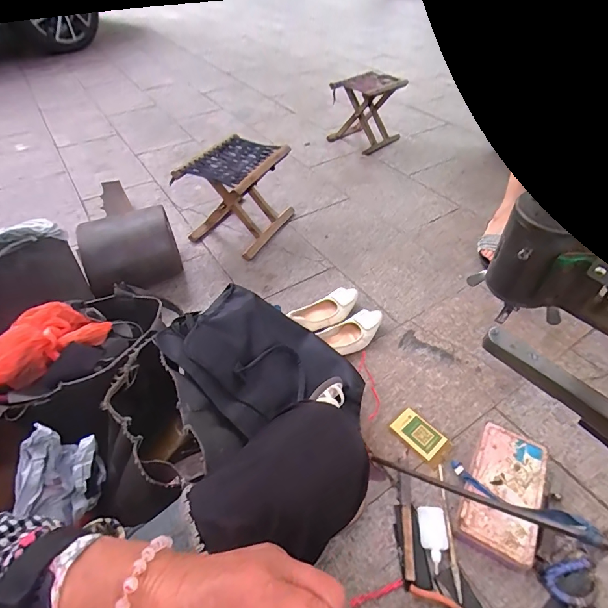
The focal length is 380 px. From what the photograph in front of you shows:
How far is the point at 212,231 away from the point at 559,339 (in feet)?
3.264

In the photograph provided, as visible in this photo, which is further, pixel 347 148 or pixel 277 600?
pixel 347 148

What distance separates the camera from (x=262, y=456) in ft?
1.040

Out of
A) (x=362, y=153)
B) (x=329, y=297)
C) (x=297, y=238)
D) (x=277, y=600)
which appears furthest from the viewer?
(x=362, y=153)

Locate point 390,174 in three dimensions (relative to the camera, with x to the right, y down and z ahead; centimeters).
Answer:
(29.9, -44.7, 130.6)

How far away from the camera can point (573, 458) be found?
0.718m

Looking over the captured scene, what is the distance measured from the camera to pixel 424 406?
31.64 inches

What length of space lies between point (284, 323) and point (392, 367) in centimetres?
26.9

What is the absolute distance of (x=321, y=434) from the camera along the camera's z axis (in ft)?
1.073

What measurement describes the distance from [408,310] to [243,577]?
82.7 centimetres

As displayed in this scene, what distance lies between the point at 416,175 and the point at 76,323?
43.53 inches

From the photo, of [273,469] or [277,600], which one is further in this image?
[273,469]

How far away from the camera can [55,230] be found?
2.935 feet

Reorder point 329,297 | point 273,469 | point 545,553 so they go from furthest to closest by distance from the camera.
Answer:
point 329,297
point 545,553
point 273,469

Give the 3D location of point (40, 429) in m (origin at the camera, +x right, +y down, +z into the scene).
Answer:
(-0.397, 0.188, 0.570)

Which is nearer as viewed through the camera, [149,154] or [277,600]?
[277,600]

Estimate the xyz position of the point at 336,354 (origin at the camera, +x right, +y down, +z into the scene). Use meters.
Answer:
(0.069, 0.107, 0.801)

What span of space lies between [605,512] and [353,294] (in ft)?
2.066

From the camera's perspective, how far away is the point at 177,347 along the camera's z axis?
0.638m

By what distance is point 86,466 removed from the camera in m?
0.586

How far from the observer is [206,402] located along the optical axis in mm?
613

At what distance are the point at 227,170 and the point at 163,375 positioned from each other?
57.7 cm

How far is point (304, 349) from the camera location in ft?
2.577
